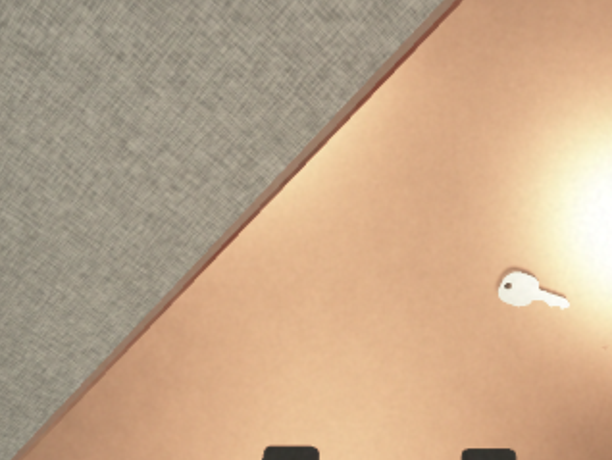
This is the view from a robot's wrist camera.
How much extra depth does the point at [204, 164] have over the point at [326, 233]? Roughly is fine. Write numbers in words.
Seventy-five centimetres.
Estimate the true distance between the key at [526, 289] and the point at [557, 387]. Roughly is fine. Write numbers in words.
Seven centimetres.
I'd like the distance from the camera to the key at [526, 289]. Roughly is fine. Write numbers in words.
Thirty-four centimetres.
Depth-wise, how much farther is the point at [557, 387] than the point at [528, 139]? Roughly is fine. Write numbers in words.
Six centimetres.
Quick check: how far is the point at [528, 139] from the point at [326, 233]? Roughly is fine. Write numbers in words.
Eleven centimetres.
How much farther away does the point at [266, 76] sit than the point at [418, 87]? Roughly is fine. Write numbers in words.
Seventy-one centimetres.
